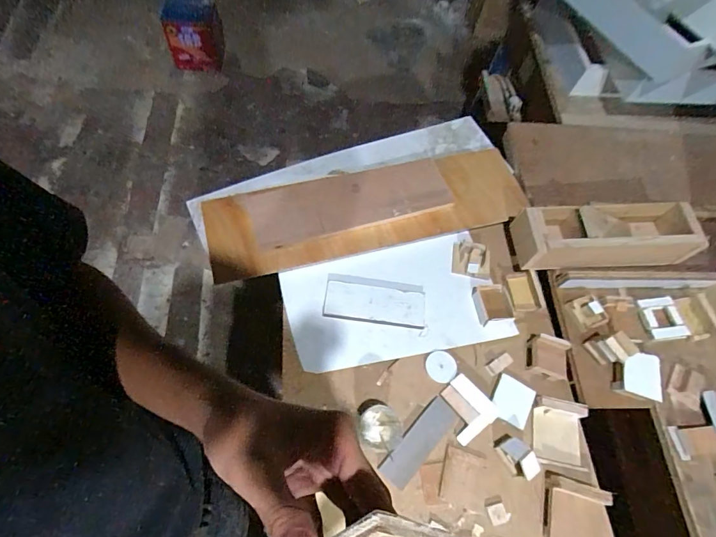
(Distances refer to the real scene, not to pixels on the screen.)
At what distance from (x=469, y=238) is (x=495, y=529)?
516 mm

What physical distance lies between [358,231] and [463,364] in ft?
1.06

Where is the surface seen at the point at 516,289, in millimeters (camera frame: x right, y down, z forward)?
(309, 41, 796)

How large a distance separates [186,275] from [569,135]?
1.32 metres

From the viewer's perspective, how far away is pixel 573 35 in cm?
95.1

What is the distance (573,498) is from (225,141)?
1.72 metres

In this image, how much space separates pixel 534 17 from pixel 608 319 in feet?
2.60

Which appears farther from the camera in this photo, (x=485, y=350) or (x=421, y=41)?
(x=421, y=41)

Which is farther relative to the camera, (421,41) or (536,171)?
(421,41)

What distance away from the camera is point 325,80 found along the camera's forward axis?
184.8 centimetres

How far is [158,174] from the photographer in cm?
165.2

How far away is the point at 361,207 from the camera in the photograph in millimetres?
813

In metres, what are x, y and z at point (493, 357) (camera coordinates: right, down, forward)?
(0.249, 0.165, 0.753)

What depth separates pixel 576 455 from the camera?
685 mm

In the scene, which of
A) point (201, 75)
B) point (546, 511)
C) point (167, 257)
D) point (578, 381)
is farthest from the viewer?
point (201, 75)

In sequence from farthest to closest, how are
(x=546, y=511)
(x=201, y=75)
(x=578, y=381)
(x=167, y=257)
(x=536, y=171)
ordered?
(x=201, y=75), (x=167, y=257), (x=536, y=171), (x=578, y=381), (x=546, y=511)

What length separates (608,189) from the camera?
894mm

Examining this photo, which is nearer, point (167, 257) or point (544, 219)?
point (544, 219)

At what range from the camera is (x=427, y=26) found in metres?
1.77

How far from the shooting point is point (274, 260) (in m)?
0.76

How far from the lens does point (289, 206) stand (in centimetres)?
78.9

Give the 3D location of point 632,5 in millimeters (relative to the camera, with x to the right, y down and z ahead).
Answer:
(563, -541, 849)

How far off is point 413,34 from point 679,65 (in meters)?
1.23
